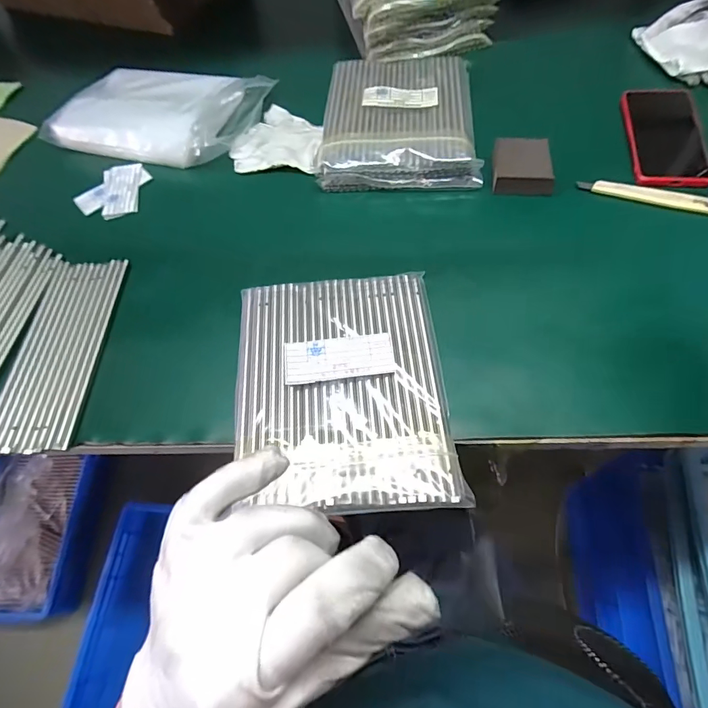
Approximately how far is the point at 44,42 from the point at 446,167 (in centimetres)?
80.2

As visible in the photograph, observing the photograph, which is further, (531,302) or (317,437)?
(531,302)

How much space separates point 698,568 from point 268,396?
629 millimetres

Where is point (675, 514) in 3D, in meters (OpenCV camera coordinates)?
(0.478, 0.239, 0.632)

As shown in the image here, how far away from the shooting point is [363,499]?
1.093 feet

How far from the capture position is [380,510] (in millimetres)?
329

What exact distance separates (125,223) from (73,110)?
0.210 m

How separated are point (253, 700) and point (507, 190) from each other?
49.4 cm

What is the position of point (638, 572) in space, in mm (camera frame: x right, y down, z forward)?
(467, 359, 697)

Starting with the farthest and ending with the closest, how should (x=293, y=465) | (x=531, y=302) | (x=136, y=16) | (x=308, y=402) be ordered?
(x=136, y=16) > (x=531, y=302) > (x=308, y=402) > (x=293, y=465)

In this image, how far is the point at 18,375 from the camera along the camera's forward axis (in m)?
0.419

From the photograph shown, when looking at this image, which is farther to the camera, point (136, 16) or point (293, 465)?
point (136, 16)

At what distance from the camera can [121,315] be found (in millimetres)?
455

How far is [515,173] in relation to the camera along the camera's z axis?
0.469m

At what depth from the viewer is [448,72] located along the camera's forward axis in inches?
21.68

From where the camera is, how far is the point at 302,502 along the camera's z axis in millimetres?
332

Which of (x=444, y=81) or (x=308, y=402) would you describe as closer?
(x=308, y=402)

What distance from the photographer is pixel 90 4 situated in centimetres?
68.5

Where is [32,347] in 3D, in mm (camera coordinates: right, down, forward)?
(-329, -7, 434)

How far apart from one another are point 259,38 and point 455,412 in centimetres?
87.0

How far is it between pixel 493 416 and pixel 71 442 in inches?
14.87

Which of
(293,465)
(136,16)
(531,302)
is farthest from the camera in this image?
(136,16)

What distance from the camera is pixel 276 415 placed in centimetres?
36.7
